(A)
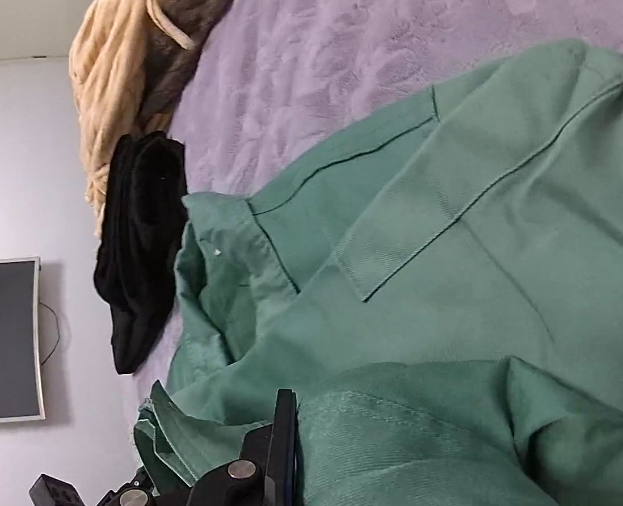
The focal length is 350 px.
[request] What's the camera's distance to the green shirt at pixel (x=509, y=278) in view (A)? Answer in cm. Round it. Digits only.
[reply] 9
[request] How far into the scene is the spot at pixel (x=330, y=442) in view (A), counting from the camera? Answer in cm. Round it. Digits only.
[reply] 8
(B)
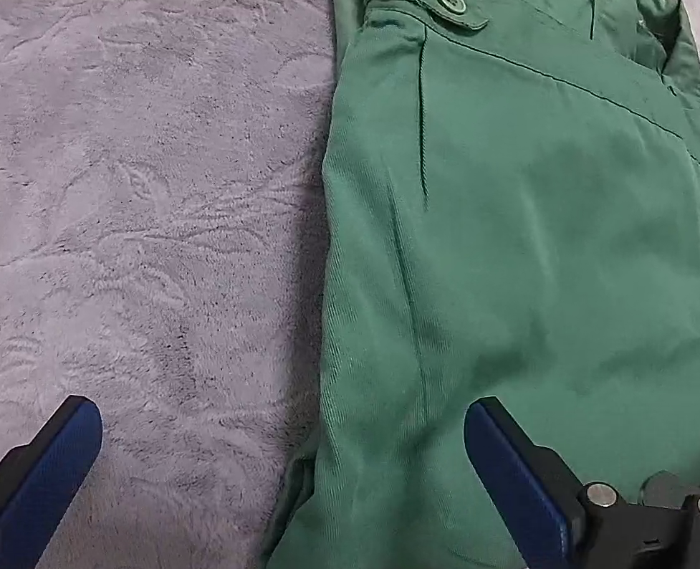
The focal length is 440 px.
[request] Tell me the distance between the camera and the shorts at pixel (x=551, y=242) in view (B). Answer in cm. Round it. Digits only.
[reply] 17
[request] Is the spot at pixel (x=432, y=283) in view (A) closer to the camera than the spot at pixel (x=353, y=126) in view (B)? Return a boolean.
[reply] true
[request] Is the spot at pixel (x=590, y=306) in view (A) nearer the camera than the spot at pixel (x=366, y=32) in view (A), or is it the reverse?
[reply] spot at pixel (x=590, y=306) in view (A)
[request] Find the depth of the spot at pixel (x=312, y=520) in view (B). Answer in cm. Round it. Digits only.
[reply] 13
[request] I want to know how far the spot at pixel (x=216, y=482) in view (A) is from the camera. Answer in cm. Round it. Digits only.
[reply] 6
